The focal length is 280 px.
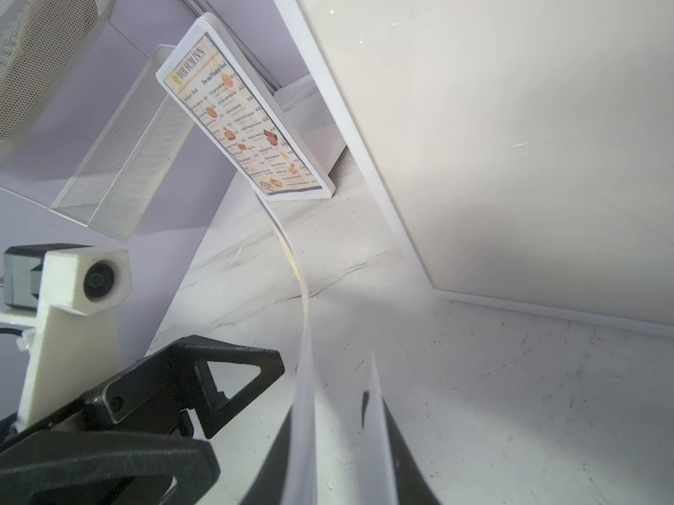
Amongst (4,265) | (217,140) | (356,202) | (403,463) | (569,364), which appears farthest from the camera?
(217,140)

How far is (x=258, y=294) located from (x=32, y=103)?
14.95 inches

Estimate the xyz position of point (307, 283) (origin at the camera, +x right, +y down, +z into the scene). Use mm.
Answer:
(-36, 34, 346)

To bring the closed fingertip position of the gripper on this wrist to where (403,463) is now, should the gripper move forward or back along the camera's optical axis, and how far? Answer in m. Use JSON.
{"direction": "back", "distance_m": 0.031}

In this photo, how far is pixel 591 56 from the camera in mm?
89

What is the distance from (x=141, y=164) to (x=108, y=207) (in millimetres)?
78

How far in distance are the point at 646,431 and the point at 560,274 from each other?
0.260 ft

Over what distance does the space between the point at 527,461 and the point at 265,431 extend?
230 mm

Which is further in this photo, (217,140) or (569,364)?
(217,140)

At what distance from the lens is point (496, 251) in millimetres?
170

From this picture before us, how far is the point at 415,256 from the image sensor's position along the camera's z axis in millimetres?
209

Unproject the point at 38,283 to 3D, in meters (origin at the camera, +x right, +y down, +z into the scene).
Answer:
(-0.149, 0.014, 0.140)

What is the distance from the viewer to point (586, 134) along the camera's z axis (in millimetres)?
105

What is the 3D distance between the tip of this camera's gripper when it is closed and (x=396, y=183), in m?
0.12

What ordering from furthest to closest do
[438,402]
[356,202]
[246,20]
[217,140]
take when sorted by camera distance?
[246,20]
[217,140]
[356,202]
[438,402]

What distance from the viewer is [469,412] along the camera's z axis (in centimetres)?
19.4

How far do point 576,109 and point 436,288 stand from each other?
0.487 ft

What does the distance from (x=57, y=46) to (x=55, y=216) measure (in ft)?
0.83

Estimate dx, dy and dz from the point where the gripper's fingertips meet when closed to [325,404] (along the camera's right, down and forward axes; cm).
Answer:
(-1.0, 8.2, 16.7)

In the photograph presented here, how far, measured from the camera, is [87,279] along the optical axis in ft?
0.49

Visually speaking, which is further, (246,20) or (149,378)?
(246,20)

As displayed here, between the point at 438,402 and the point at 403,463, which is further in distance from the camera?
the point at 438,402

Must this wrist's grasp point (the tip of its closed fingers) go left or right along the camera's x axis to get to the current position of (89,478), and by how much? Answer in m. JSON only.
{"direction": "left", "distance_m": 0.090}

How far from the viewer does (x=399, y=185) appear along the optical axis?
167 mm

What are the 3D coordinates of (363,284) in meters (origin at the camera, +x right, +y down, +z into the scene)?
(0.027, 0.030, 0.293)

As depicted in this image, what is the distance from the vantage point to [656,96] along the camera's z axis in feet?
0.29

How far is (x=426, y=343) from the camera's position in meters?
0.23
